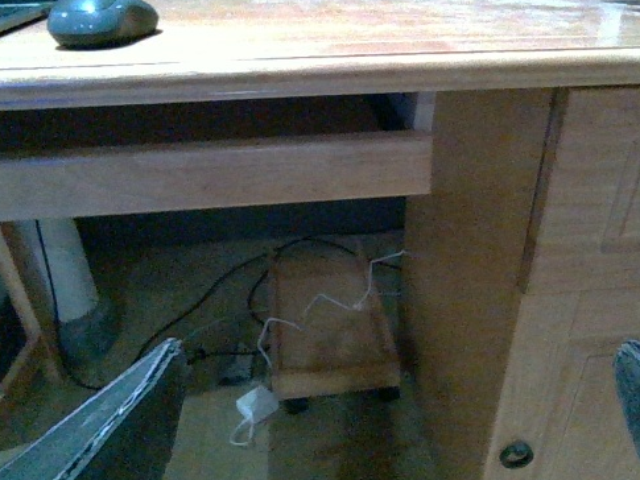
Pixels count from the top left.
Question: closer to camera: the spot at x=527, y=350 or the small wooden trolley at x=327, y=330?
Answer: the spot at x=527, y=350

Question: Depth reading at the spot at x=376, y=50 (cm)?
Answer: 36.0 centimeters

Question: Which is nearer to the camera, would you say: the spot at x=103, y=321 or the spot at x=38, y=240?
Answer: the spot at x=38, y=240

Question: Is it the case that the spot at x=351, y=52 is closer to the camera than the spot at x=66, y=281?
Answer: yes

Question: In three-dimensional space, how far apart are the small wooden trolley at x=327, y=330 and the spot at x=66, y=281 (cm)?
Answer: 53.4 centimeters

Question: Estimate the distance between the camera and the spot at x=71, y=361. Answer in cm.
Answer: 115.6 centimeters

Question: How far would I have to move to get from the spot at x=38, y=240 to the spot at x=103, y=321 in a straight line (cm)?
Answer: 25.3 centimeters

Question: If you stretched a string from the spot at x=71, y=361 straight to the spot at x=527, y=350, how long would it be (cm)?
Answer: 99.1 centimeters

